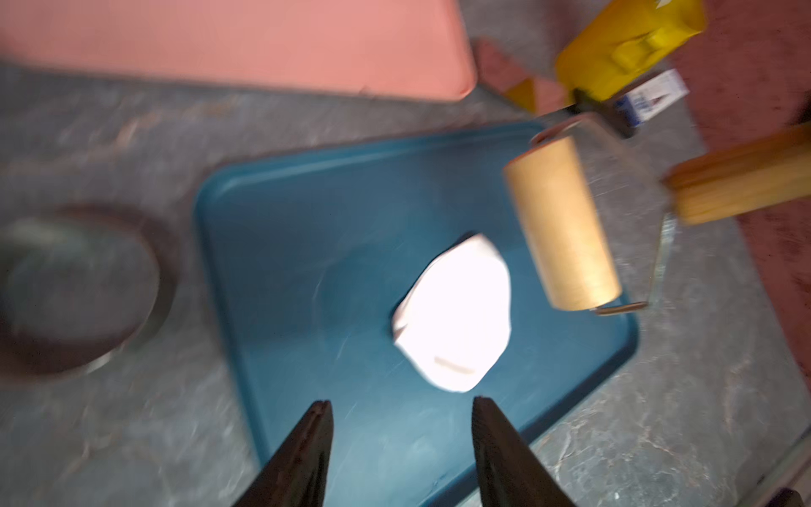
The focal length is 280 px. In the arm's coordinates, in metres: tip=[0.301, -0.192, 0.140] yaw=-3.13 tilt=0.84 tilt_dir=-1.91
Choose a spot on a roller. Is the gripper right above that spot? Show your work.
Roller: pixel (561, 224)
Where the gripper would land: (341, 377)
Error right in the picture ≈ 0.102 m
Error up in the picture ≈ 0.082 m
Picture right, in the arm's axes = (cos(yaw), sin(yaw)) = (cos(-3.13), sin(-3.13)) = (-1.000, -0.012)
Picture up, in the arm's axes = (-sin(yaw), cos(yaw)) = (0.012, -1.000)
Move = error right × picture right + error up × picture up = 0.102 × (-1.000, -0.012) + 0.082 × (0.012, -1.000) = (-0.101, -0.083) m
Goal = tip + move = (0.301, -0.192) + (-0.101, -0.083) = (0.200, -0.275) m
Distance to move = √((-0.101)² + (-0.083)²) = 0.131 m
Lined up (within 0.02 m)? 0.131 ≥ 0.02, so no
